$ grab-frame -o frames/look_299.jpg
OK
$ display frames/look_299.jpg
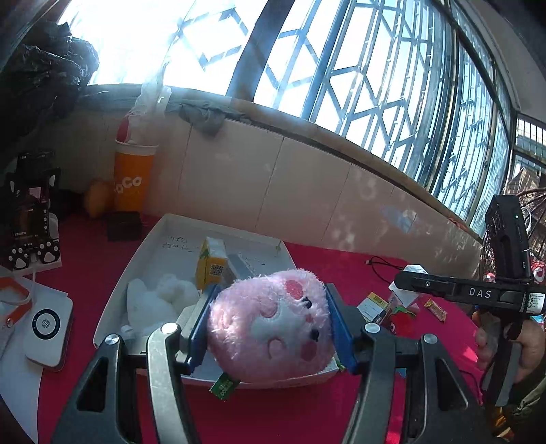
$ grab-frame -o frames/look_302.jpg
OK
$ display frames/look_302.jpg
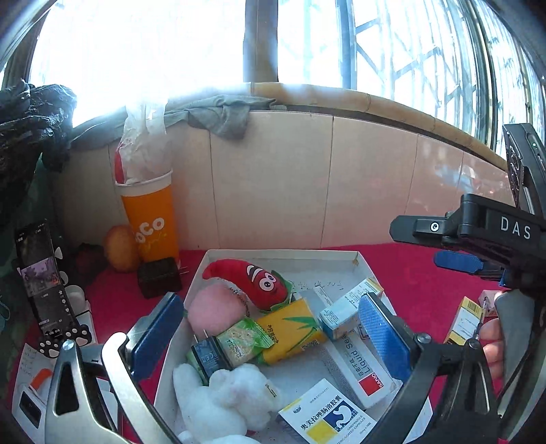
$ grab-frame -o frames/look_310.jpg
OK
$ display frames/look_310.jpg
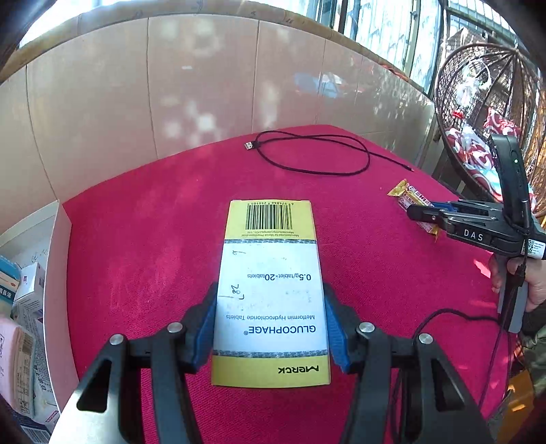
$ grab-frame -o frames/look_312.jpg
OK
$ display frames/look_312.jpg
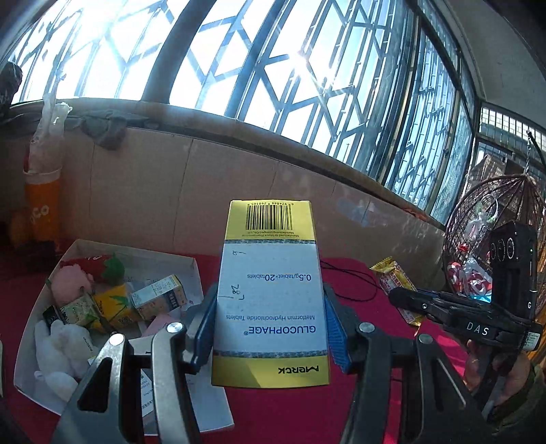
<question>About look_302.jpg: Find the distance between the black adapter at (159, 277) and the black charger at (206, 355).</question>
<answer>~14.3 centimeters</answer>
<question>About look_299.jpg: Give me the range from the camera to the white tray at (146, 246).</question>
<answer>~28.7 centimeters</answer>
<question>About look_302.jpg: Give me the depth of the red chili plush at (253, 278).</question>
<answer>~24.4 centimeters</answer>
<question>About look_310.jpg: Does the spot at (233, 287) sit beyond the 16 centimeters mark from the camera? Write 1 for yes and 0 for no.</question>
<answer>0</answer>
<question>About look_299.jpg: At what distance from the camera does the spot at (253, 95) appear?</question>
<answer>~46.8 centimeters</answer>
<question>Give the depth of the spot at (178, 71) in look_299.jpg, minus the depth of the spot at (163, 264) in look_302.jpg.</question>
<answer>14.7 centimeters</answer>
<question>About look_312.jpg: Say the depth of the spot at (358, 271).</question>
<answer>~64.8 centimeters</answer>
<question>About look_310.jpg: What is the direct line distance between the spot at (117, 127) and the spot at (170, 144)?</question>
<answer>~10.0 centimeters</answer>
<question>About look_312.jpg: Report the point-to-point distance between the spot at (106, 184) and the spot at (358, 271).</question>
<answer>~73.1 centimeters</answer>
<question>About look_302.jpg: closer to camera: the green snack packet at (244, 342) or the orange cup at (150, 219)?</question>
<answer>The green snack packet</answer>
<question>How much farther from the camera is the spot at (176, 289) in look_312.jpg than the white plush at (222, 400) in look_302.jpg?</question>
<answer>11.2 centimeters</answer>
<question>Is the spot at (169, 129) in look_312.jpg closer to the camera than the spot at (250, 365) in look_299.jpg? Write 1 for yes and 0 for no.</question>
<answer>0</answer>
